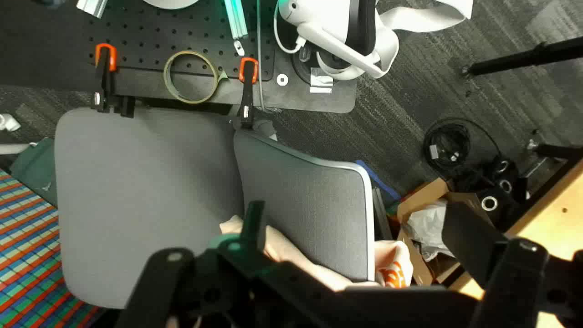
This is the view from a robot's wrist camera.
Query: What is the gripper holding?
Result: Nothing, as far as can be seen
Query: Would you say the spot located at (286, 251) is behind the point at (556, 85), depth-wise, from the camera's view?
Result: No.
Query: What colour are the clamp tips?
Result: Orange
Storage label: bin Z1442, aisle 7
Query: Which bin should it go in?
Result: It should go in bin Z1442.
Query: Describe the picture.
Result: A grey chair with cloth on it sits by a dark table with clamps, a roll of tape and a white device, with a striped, multicoloured fabric to the left and a cardboard box and cables on the floor to the right.
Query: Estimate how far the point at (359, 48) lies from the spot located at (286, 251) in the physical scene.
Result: About 24.7cm.
